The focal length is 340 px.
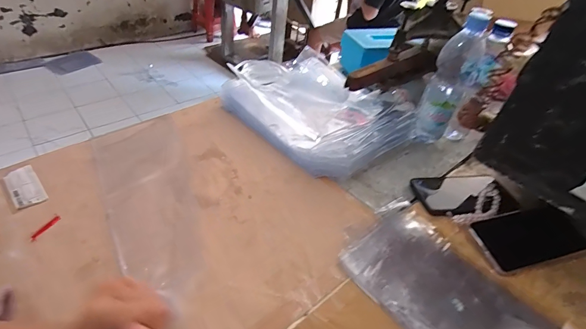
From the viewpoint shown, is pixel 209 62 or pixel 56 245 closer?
pixel 56 245

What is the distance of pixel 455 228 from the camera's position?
523 mm

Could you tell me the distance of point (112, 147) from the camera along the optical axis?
1.841 ft

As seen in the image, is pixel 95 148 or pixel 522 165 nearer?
pixel 522 165

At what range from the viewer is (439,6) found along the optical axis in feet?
2.267

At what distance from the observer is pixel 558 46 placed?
35.9 centimetres

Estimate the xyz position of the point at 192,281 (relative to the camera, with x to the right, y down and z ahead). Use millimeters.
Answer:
(-118, 136, 389)

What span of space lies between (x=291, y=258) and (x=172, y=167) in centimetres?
24.1

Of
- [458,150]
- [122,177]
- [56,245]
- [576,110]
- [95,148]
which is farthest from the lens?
[458,150]

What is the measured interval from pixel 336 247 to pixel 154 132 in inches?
14.69

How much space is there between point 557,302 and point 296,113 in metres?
0.571

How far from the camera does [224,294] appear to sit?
386mm

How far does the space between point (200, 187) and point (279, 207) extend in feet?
0.411

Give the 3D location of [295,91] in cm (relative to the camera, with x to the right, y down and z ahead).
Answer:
(0.3, -17.7, 80.5)

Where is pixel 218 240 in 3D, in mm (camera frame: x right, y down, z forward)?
(-100, 101, 444)

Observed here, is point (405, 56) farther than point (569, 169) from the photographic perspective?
Yes

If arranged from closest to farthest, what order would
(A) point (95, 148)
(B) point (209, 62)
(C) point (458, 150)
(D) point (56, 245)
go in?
(D) point (56, 245) → (A) point (95, 148) → (C) point (458, 150) → (B) point (209, 62)

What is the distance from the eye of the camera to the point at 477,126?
469 millimetres

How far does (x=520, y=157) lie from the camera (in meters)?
0.426

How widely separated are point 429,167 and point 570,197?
0.789 ft

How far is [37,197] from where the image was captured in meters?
0.468

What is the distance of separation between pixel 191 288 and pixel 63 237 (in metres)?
0.198

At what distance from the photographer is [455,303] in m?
0.423
